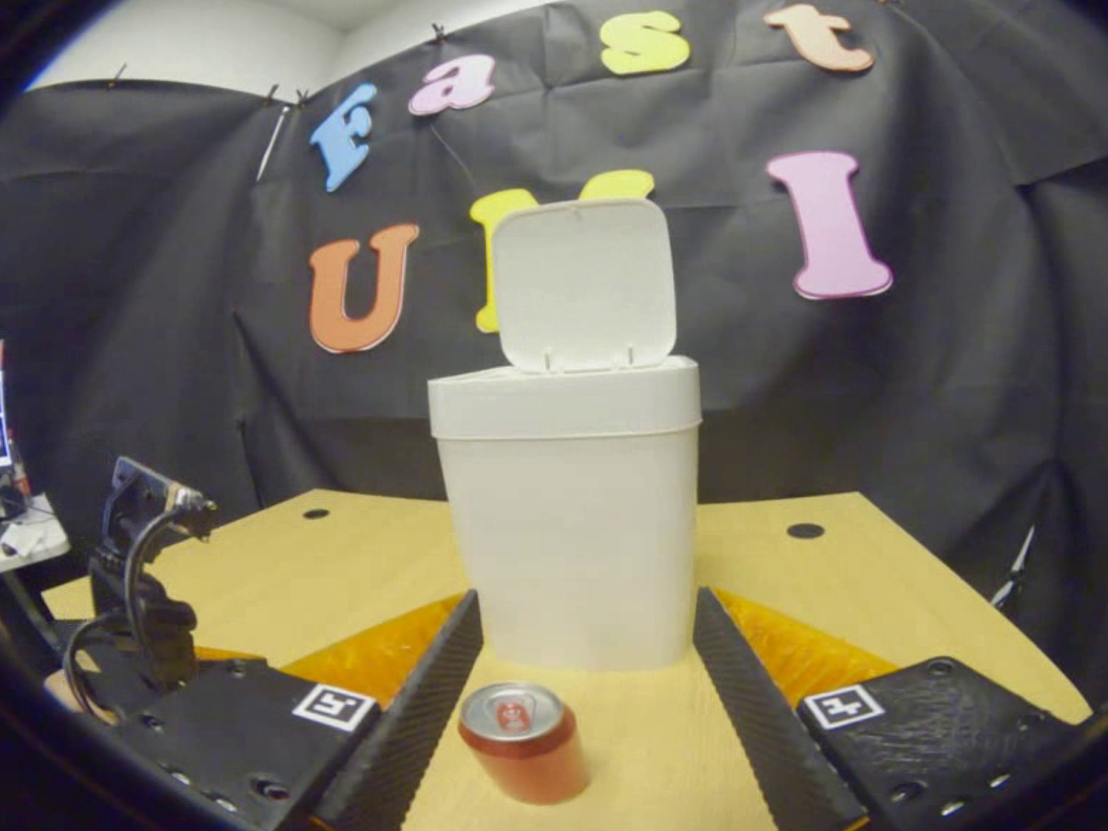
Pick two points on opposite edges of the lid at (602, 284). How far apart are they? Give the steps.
Physical size ~ 18.4 cm
Edge pixels: (494, 291), (671, 280)
Size in pixels = sqrt((671 - 494)**2 + (291 - 280)**2) = 177 px
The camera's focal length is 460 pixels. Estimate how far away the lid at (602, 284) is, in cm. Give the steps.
Distance = focal length * physical size / size in pixels = 460 * 18.4 / 177 = 47.8 cm
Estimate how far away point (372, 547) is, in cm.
59.7
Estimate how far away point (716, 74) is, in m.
0.639
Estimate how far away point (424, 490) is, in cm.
85.4
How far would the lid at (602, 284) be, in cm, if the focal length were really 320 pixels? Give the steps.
Distance = focal length * physical size / size in pixels = 320 * 18.4 / 177 = 33.3 cm
